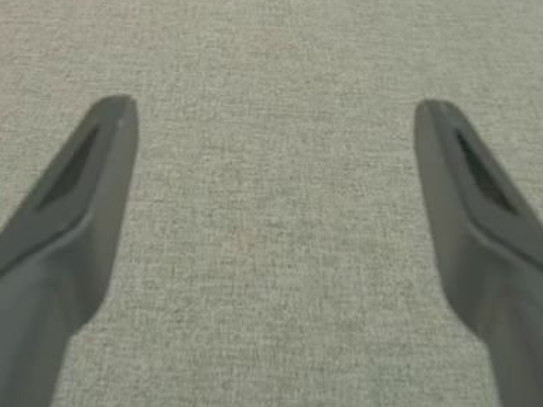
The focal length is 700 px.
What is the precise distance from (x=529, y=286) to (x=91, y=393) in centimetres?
15.7

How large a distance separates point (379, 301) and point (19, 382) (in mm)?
170

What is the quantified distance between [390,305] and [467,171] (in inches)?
5.72

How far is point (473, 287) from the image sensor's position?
84 millimetres

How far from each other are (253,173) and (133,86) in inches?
2.86

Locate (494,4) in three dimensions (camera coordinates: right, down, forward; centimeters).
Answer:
(12.6, -11.2, 37.6)

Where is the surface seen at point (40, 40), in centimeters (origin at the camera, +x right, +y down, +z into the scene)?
(-10.9, -7.7, 31.5)

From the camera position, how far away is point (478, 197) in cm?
8.5

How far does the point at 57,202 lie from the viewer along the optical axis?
3.30 inches

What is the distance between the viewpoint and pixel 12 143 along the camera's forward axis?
263mm

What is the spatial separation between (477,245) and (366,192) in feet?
0.591

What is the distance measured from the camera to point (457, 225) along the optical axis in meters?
0.085

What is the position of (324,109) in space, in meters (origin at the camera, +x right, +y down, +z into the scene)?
(0.023, -0.041, 0.292)

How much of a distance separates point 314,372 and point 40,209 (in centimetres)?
14.5

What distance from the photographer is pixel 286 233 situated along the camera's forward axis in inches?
9.62

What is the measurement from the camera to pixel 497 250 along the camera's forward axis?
0.257 feet

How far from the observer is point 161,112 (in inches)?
11.13

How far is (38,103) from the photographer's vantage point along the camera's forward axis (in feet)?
0.923
